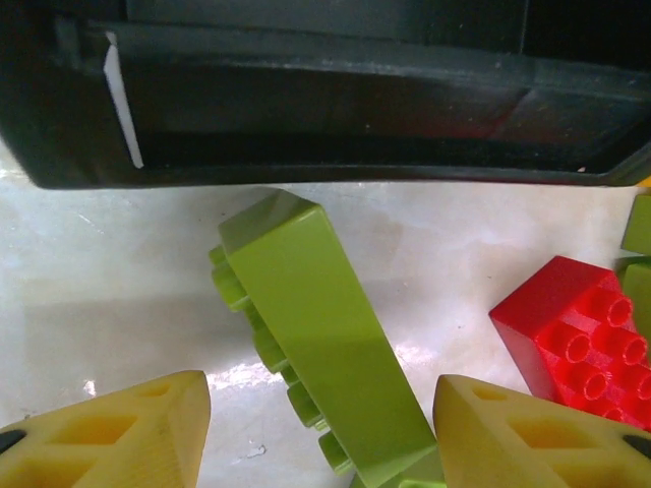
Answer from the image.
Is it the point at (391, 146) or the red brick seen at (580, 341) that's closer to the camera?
The point at (391, 146).
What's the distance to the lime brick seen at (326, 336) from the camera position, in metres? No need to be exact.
0.08 m.
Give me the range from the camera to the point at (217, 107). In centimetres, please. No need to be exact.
6 cm.
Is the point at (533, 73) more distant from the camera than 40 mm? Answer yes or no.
Yes.
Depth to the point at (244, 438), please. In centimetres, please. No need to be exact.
11 cm.
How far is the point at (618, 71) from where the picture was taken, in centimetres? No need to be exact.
7 cm.
